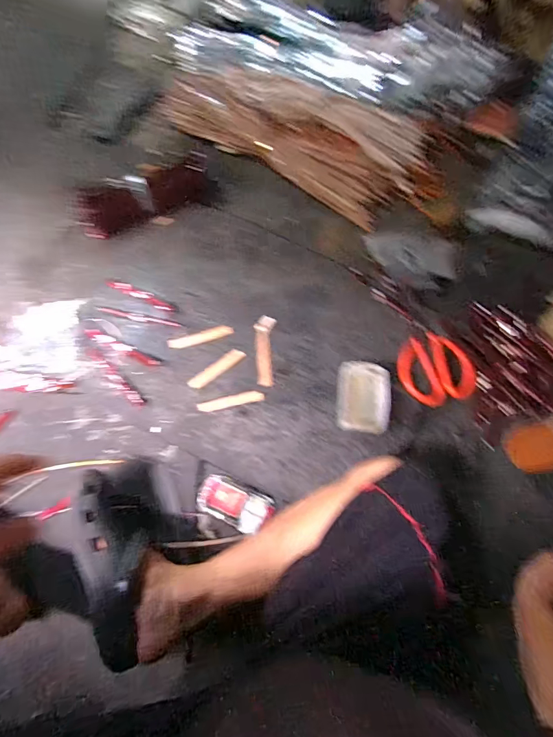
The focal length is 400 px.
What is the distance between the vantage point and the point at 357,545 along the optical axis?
50.1cm

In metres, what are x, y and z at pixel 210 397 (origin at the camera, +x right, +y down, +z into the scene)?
(-0.109, 0.048, 0.666)

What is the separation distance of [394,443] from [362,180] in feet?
1.765

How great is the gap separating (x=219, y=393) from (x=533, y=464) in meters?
0.529

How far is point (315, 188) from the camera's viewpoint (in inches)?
32.42

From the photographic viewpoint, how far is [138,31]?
0.992 meters

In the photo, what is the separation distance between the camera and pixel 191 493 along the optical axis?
2.079 ft

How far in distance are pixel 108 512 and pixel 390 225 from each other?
2.321 feet

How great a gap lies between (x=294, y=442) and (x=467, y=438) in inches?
11.54

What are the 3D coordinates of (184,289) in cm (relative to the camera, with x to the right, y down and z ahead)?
(-16.6, -14.3, 73.0)

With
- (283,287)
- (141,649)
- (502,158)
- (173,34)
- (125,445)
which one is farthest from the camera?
(173,34)

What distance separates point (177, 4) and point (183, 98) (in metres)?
0.377

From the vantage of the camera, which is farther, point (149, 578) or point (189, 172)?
point (189, 172)

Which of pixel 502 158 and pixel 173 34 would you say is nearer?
pixel 502 158

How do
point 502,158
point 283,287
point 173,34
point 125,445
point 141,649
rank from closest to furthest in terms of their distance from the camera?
point 141,649
point 125,445
point 283,287
point 502,158
point 173,34

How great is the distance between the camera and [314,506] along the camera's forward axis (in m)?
0.578

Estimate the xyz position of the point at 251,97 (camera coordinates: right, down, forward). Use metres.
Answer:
(-0.055, -0.595, 0.883)

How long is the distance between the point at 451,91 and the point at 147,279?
0.710 m

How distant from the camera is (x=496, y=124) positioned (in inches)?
31.77

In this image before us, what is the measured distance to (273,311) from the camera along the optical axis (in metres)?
0.723

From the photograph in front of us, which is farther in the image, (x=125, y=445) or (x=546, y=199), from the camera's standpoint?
(x=546, y=199)

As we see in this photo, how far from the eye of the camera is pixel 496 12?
758mm

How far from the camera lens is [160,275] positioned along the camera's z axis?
2.420 feet
